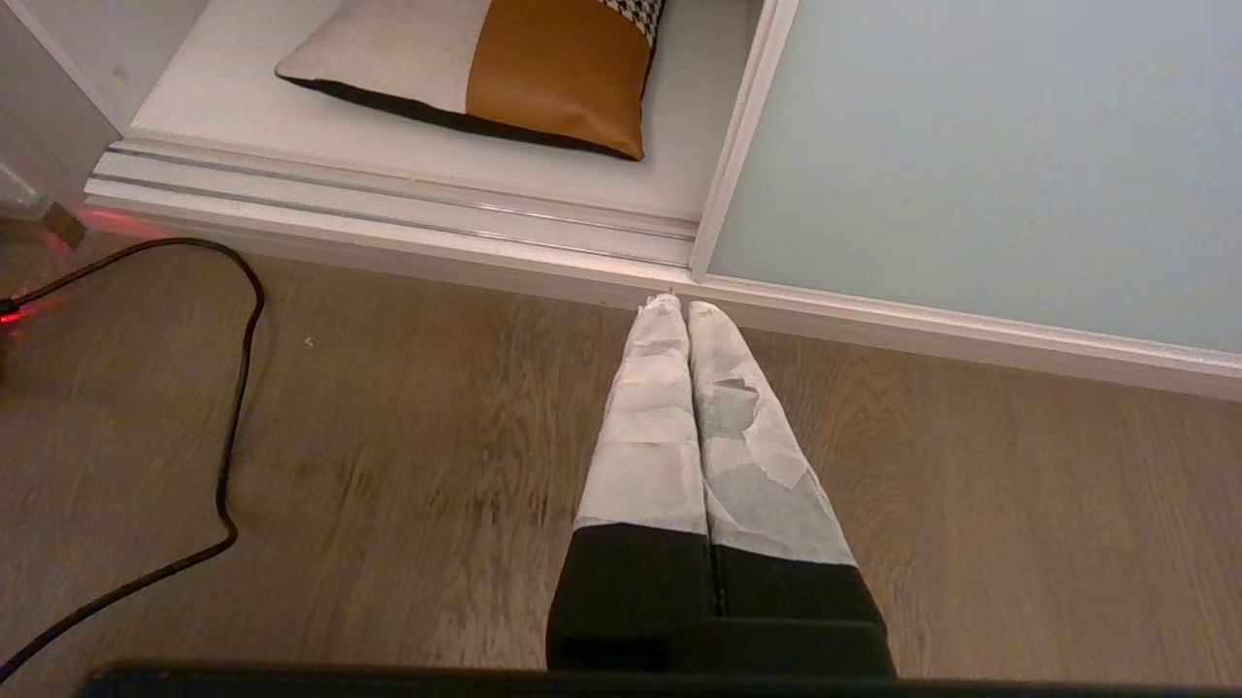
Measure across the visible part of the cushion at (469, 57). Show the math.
Real span ≈ 39.9 cm
Edge pixels: (309, 37), (645, 79)
Span in pixels = √((645 - 309)² + (79 - 37)²) = 339 px
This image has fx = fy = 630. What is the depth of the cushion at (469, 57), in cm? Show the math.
Distance = focal length · real span / span in pixels = 630 · 39.9 / 339 = 74.2 cm
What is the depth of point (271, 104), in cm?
81.1
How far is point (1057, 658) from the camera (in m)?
0.692
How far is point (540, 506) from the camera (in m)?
0.699
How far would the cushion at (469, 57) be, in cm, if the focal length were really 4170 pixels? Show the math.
Distance = focal length · real span / span in pixels = 4170 · 39.9 / 339 = 490.8 cm
